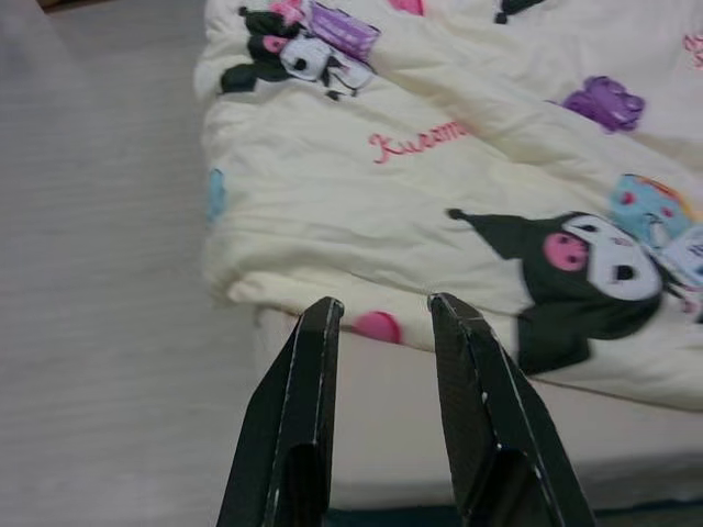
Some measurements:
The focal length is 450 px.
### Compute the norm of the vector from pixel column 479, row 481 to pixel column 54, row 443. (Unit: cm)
~96.0 centimetres

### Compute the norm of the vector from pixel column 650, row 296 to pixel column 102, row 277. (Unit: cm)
~94.8 centimetres

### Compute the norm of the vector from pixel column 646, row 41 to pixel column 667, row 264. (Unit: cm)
~34.7 centimetres

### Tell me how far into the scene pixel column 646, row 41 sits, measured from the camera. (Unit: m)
~0.594 metres

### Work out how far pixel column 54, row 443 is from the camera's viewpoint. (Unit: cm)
~80.3 centimetres

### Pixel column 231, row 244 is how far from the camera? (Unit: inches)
~18.9 inches

